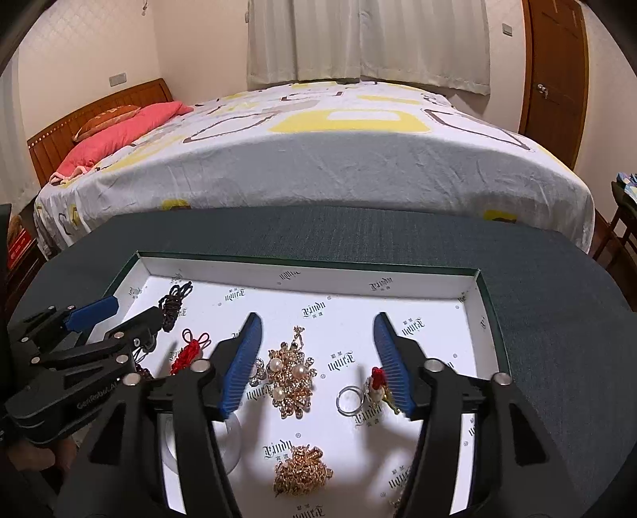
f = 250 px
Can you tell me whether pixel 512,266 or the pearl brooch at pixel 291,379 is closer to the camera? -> the pearl brooch at pixel 291,379
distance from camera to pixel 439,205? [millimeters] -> approx. 319 millimeters
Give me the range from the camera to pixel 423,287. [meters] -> approx. 0.178 meters
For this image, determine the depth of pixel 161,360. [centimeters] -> approx. 16.1 centimeters
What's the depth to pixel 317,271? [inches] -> approx. 7.4 inches
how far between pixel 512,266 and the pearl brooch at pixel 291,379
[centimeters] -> approx. 25.7 centimeters
